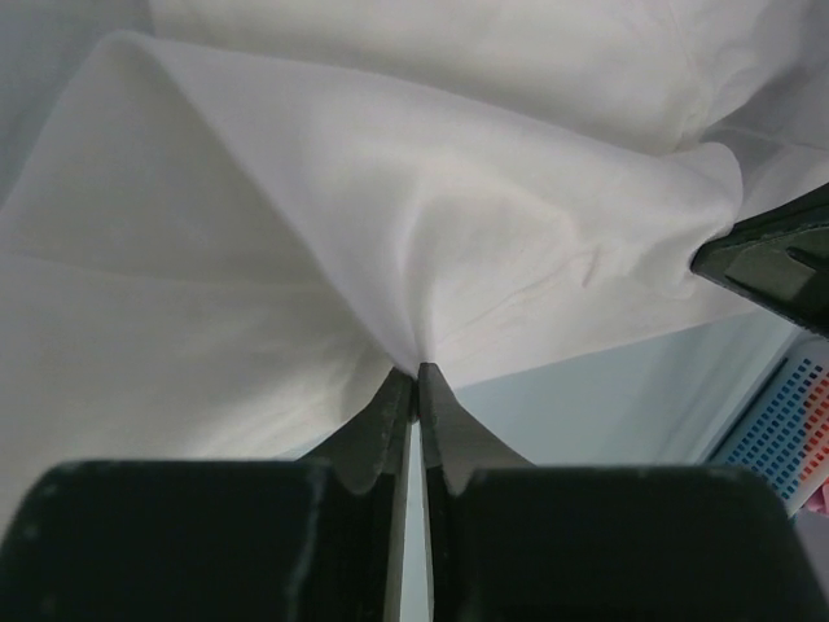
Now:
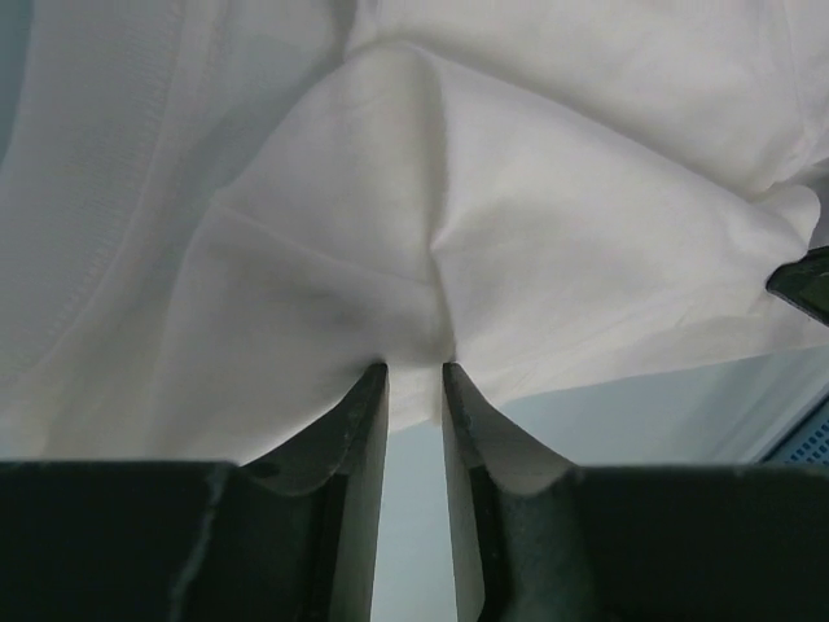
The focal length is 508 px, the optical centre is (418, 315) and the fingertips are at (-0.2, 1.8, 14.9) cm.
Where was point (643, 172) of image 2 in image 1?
[526, 139]
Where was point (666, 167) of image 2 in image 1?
[552, 132]
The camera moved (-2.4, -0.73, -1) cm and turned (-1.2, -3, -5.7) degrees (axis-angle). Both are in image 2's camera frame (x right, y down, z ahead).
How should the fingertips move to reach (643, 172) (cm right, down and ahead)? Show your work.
Match in image 1: (526, 139)
Lens distortion: small
Without the rotation = (526, 139) rotated by (1.2, 3, 5.7) degrees = (573, 138)
Parallax in x = 573 - 643 = -70 px
Pixels from centre = 573 - 418 = 155 px
Depth = (focal length * move right - pixels from centre * move ahead) / parallax = (508 * (-2.4) - 155 * (-1)) / (-70) = (-1219.2 - (-155)) / (-70) = -1064.2 / (-70) = 15.2 cm
Right of the camera = (x - centre x) * depth / focal length = (643 - 418) * 15.2 / 508 = 6.7 cm
Down from the camera = (y - centre y) * depth / focal length = (172 - 315) * 15.2 / 508 = -4.3 cm
Offset = (right, down, depth) - fingertips = (6.7, -4.3, 15.2) - (-0.2, 1.8, 14.9) = (6.9, -6.1, 0.3) cm
Between the fingers? no
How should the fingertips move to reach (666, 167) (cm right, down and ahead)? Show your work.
Match in image 1: (552, 132)
Lens distortion: small
Without the rotation = (552, 132) rotated by (1.2, 3, 5.7) degrees = (601, 133)
Parallax in x = 601 - 666 = -65 px
Pixels from centre = 601 - 418 = 183 px
Depth = (focal length * move right - pixels from centre * move ahead) / parallax = (508 * (-2.4) - 183 * (-1)) / (-65) = (-1219.2 - (-183)) / (-65) = -1036.2 / (-65) = 15.9 cm
Right of the camera = (x - centre x) * depth / focal length = (666 - 418) * 15.9 / 508 = 7.8 cm
Down from the camera = (y - centre y) * depth / focal length = (167 - 315) * 15.9 / 508 = -4.6 cm
Offset = (right, down, depth) - fingertips = (7.8, -4.6, 15.9) - (-0.2, 1.8, 14.9) = (8.0, -6.4, 1.0) cm
Between the fingers? no
